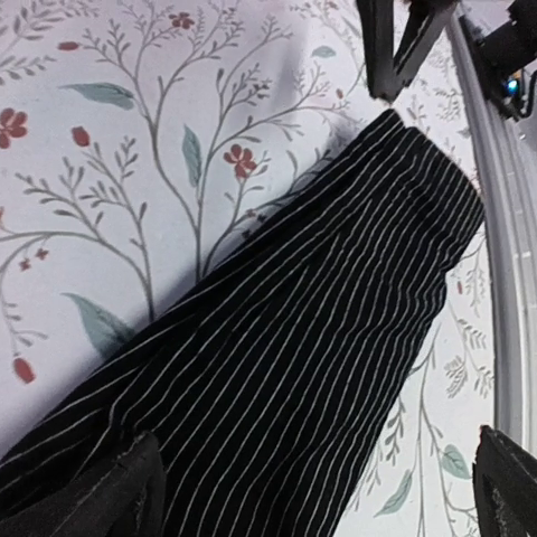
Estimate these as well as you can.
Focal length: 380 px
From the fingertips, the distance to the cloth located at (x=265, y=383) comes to 33 millimetres.
